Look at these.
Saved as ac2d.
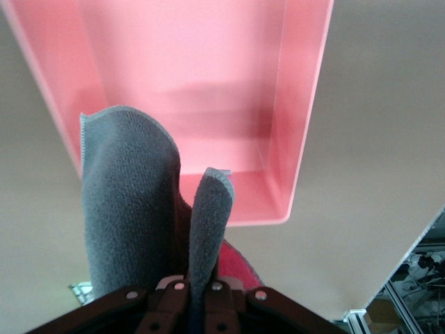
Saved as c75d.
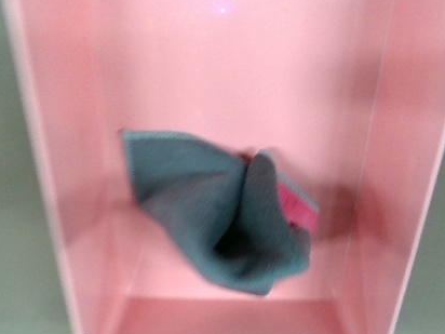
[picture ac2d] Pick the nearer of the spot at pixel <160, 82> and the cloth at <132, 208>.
The cloth at <132, 208>.
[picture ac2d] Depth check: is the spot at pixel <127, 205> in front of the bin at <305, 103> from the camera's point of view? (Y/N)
Y.
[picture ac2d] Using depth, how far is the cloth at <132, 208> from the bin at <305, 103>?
About 18.8 cm.
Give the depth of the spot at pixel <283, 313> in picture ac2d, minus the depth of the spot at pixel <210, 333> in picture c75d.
-27.7 cm.
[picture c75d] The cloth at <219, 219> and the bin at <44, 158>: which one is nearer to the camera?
The bin.
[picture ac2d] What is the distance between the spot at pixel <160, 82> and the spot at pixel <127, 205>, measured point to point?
About 22.1 cm.
